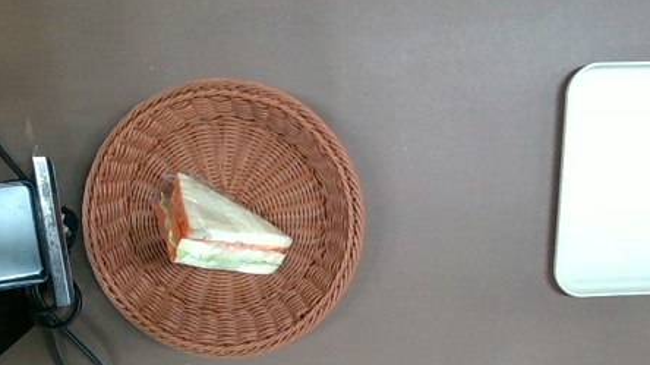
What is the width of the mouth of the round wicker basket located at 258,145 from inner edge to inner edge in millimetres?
around 274 millimeters

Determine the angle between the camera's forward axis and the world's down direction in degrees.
around 8 deg

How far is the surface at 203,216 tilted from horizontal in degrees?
around 76 deg

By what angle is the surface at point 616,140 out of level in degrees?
around 0 deg

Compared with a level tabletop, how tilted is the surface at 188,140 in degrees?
around 3 deg

